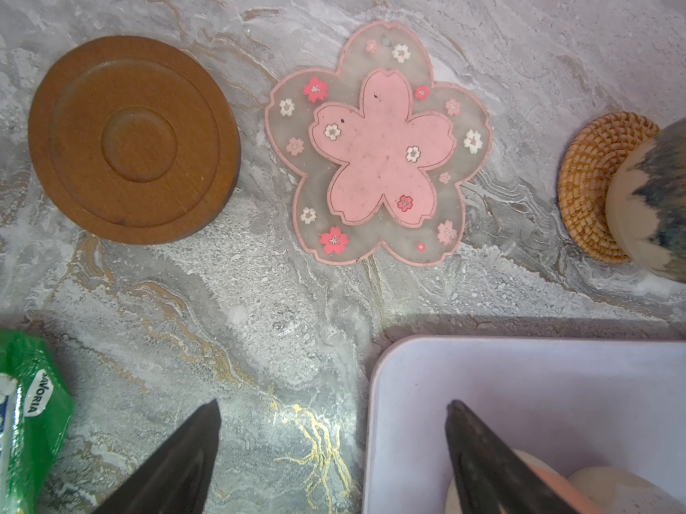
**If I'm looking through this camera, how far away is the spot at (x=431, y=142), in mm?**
200 mm

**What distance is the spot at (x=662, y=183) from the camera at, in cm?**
16.5 cm

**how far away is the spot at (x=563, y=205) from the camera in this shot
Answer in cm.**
22.1 cm

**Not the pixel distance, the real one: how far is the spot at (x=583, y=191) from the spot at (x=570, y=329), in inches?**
3.9 in

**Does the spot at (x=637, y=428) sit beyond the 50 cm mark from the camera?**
No

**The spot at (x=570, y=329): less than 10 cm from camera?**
No

